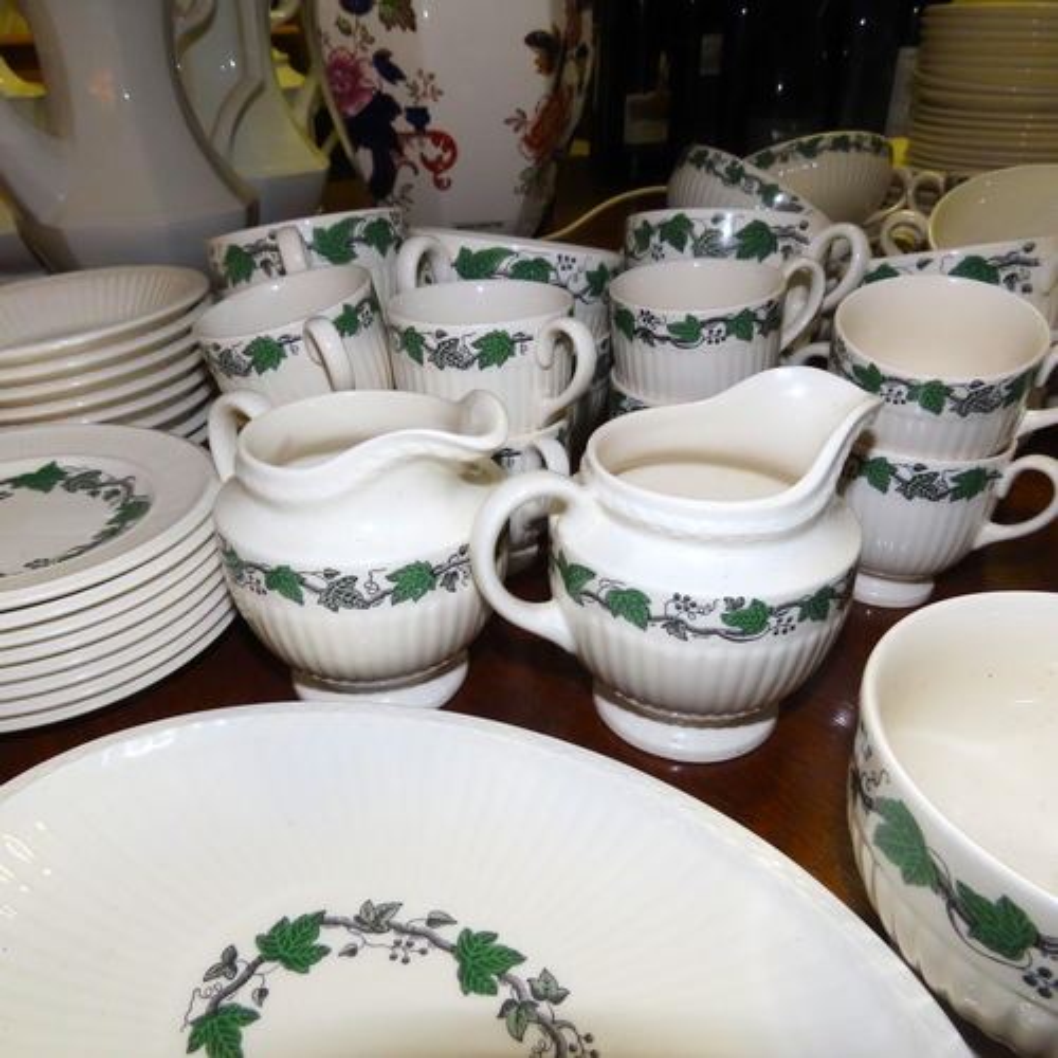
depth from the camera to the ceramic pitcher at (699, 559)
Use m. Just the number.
0.393

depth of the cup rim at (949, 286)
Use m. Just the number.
0.507

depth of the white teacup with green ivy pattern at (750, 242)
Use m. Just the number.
0.574

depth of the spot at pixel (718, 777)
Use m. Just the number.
0.428

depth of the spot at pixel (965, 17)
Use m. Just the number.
0.782

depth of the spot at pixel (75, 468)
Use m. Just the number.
0.508

